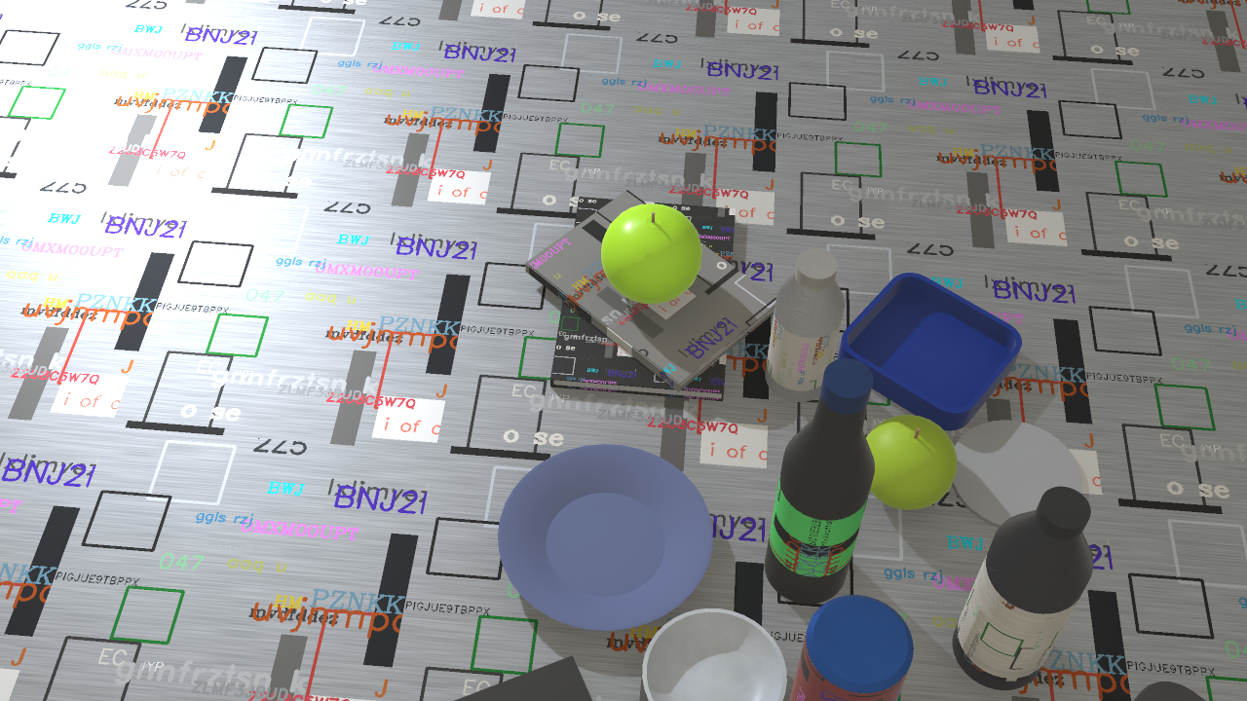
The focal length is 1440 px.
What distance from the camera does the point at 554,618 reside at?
1003 mm

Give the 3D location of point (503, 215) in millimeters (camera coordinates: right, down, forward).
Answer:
(-106, -118, 1263)

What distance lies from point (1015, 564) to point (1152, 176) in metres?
0.556

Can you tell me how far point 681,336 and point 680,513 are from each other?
0.160m

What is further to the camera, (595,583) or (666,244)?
(666,244)

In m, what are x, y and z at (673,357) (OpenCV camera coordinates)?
(0.040, 0.006, 1.141)

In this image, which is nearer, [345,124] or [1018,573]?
[1018,573]

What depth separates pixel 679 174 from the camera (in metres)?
1.297

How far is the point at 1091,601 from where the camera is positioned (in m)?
1.037

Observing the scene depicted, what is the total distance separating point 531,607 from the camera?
1.029m

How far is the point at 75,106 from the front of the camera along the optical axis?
1.342 meters

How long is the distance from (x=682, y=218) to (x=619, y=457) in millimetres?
199

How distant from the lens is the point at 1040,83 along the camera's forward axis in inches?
54.30

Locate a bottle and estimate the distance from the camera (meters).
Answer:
[822,491], 0.920 meters

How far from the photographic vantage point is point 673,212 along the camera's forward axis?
114.2cm

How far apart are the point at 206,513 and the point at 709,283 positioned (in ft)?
1.434

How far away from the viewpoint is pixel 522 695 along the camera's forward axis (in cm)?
98.0

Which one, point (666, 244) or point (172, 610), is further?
point (666, 244)
